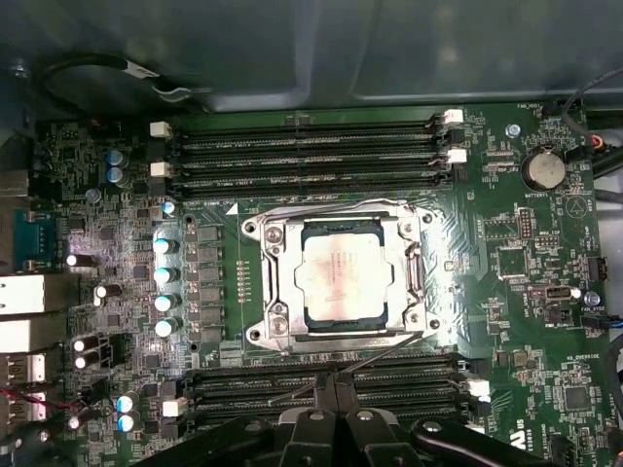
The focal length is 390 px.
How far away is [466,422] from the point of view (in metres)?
0.189

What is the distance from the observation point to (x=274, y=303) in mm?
199

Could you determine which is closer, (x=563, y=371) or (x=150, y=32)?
(x=150, y=32)

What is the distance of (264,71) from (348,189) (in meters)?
0.072

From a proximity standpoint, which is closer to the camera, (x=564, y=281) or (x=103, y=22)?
(x=103, y=22)

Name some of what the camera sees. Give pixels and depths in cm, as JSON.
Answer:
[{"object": "board", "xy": [506, 322], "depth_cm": 20.7}, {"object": "cpu", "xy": [342, 276], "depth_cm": 19.7}, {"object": "socket", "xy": [278, 282], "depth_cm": 20.0}]

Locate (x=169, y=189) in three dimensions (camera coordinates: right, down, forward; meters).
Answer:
(-0.070, -0.025, 0.193)

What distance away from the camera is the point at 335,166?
20.7cm

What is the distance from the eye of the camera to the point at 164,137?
0.635 ft

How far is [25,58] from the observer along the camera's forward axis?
0.148 metres

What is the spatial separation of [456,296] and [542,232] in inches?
2.40

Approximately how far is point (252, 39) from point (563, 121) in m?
0.179

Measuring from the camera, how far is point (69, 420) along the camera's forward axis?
0.185m

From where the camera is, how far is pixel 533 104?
0.216m

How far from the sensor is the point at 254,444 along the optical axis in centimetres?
9.4

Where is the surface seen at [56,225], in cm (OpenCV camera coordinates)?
(-13.4, -0.7, 20.3)

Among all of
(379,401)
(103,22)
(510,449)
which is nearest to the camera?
(510,449)

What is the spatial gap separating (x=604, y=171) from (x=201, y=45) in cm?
23.2
